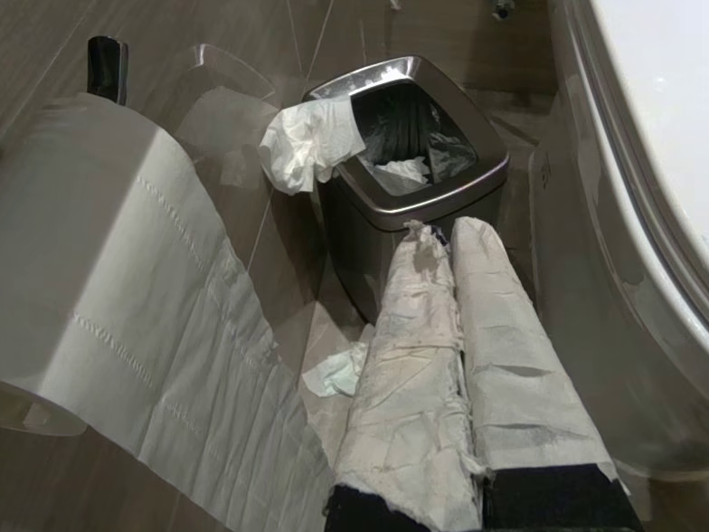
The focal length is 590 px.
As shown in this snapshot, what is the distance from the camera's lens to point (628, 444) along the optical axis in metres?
0.653

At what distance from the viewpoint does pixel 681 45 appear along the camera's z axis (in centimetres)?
44.7

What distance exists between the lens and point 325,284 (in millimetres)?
891

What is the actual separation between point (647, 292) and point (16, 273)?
1.226 feet

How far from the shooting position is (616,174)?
433 mm

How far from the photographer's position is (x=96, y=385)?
0.175m

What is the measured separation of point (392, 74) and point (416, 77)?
2.9 centimetres

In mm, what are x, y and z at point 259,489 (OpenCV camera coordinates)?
(-52, 124, 327)

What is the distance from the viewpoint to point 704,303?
1.145 ft

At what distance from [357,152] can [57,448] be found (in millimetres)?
392

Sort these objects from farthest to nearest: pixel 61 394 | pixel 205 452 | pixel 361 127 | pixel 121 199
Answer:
pixel 361 127 > pixel 205 452 > pixel 121 199 > pixel 61 394

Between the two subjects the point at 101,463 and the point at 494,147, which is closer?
the point at 101,463

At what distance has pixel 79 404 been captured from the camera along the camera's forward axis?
167 mm

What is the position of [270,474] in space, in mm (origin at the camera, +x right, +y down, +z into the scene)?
(-49, 123, 347)

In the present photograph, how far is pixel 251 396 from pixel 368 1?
2.827 feet

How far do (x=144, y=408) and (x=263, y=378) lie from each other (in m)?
0.123

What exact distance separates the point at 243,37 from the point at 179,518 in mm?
397

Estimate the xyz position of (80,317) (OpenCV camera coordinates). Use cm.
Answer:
(-7.8, 1.5, 17.2)

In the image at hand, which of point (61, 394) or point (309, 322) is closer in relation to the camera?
point (61, 394)

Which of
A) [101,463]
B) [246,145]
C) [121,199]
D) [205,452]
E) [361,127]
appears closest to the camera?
[121,199]

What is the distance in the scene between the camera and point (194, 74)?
0.422m

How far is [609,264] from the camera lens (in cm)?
45.3

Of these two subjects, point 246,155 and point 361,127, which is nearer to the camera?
point 246,155
